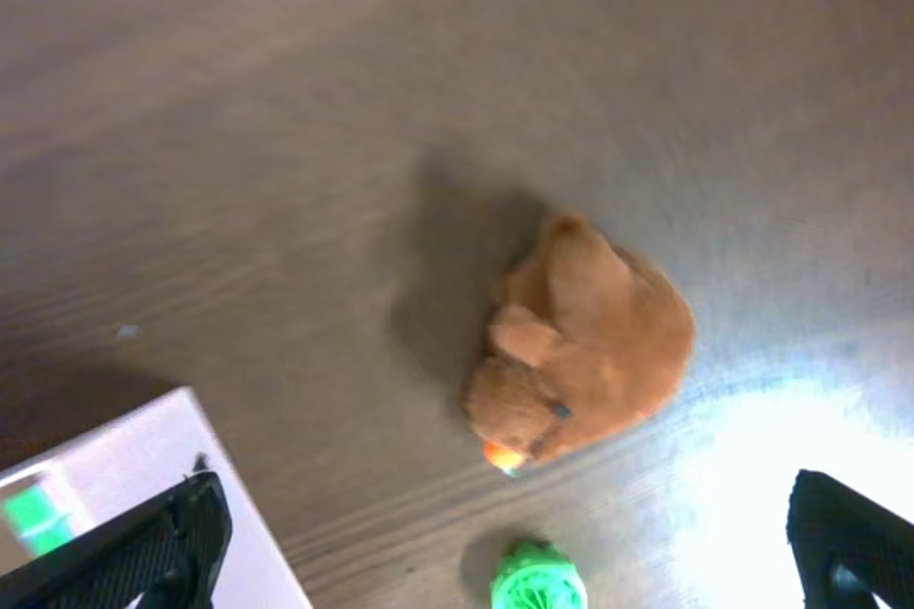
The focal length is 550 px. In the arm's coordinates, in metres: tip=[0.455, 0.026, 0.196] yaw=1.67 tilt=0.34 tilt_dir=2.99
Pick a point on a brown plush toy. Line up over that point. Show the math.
Brown plush toy: at (591, 330)
Spot straight below the gripper: (464, 329)
Offset right in the image ~ 0.049 m
Offset up in the image ~ 0.010 m
Image right, in the arm's axes = (cos(yaw), sin(yaw)) = (cos(1.67), sin(1.67)) = (-0.099, 0.995)
Image up, in the arm's axes = (-sin(yaw), cos(yaw)) = (-0.995, -0.099)
Move = offset right * image right + offset up * image up = 0.049 * (-0.099, 0.995) + 0.010 * (-0.995, -0.099) = (-0.015, 0.048) m
New position = tip + move = (0.455, 0.026) + (-0.015, 0.048) = (0.440, 0.074) m
Distance to move = sqrt((-0.015)**2 + 0.048**2) = 0.050 m
Lined up to begin with (within 0.02 m)? 0.050 >= 0.02, so no
